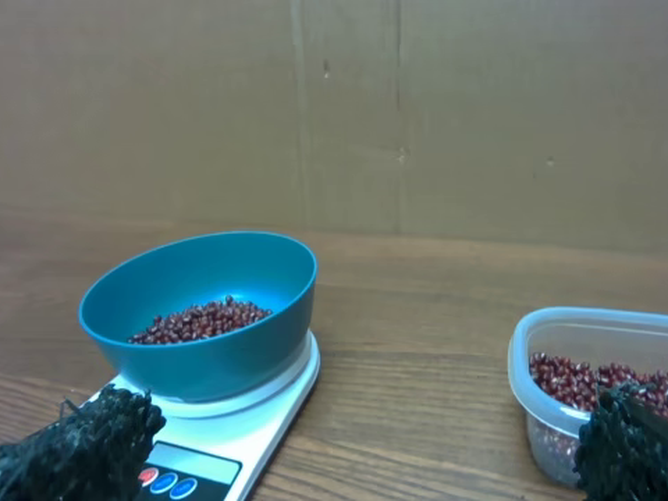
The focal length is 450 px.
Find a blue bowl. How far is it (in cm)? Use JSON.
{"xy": [255, 266], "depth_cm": 40.7}
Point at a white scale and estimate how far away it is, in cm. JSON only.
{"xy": [217, 439], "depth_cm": 29.8}
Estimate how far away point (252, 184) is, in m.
0.689
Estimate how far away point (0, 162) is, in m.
0.813
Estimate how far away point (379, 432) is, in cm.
32.7
